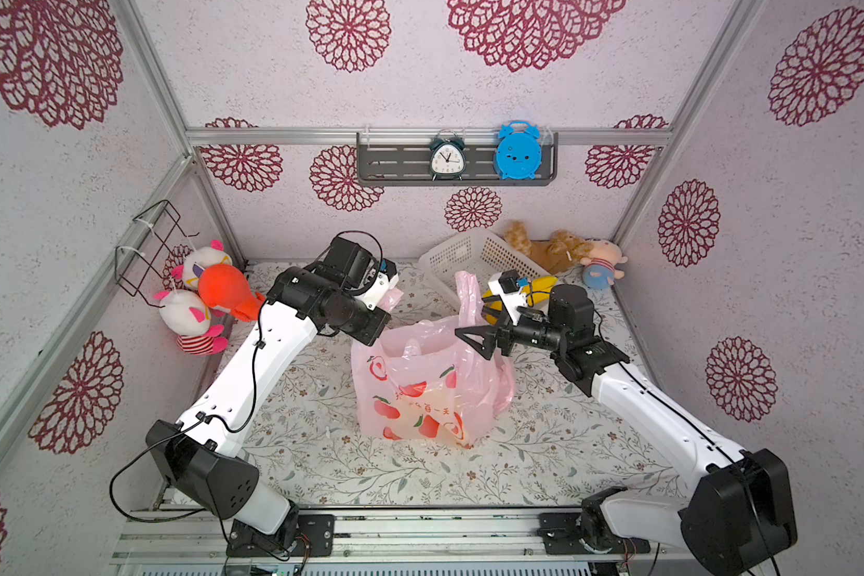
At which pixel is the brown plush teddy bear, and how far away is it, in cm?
(565, 249), 109.3 cm
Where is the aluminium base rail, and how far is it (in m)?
(161, 541), 0.762 m
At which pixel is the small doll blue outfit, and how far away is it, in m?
(599, 272), 1.123 m
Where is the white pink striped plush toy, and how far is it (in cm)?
(183, 312), 83.9 cm
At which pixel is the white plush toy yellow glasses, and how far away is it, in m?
(201, 258), 0.972 m
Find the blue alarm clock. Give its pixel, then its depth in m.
(518, 151), 0.915 m
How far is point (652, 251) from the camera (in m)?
1.071
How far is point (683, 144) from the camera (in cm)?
94.4
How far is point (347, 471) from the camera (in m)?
0.837
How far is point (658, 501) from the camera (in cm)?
55.9
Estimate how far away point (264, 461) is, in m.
0.853
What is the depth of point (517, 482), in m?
0.821
